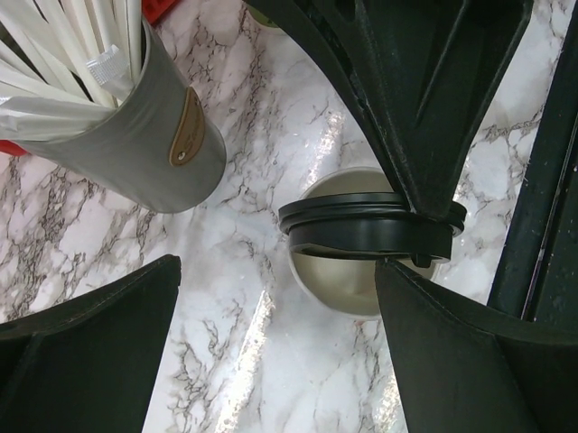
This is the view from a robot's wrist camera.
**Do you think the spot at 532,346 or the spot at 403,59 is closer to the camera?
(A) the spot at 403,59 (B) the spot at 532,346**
B

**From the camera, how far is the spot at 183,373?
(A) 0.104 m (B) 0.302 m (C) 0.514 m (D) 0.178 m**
B

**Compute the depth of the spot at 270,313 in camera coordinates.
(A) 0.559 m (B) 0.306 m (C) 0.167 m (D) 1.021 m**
B

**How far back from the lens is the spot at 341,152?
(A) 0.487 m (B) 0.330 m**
B

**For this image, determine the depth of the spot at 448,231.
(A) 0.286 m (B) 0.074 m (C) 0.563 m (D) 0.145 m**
D

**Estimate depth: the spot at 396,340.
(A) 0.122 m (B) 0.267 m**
A

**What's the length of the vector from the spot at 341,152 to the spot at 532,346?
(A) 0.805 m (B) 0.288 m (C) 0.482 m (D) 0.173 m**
B

